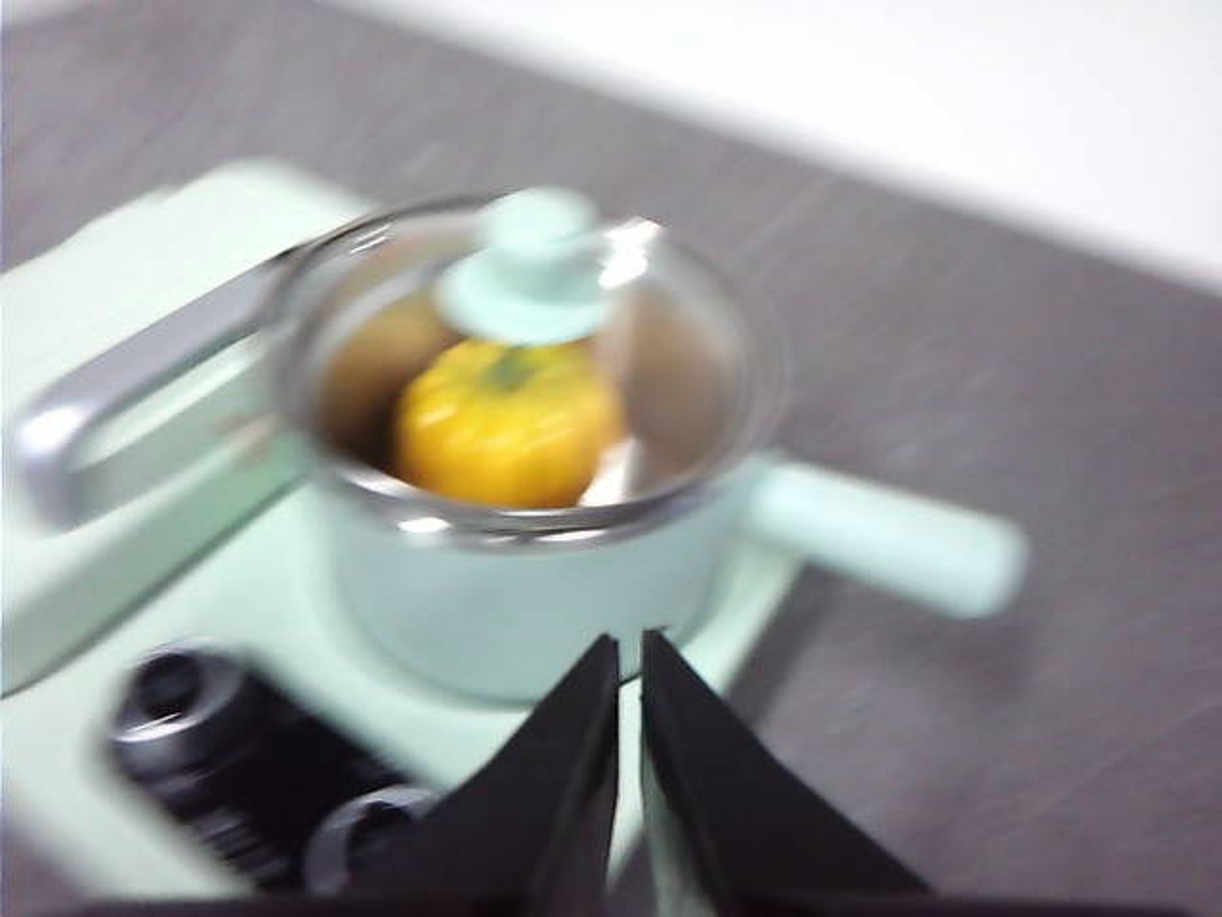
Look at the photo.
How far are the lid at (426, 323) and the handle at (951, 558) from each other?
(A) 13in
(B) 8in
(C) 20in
B
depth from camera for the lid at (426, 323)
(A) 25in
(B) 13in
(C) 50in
B
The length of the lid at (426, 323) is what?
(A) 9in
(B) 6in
B
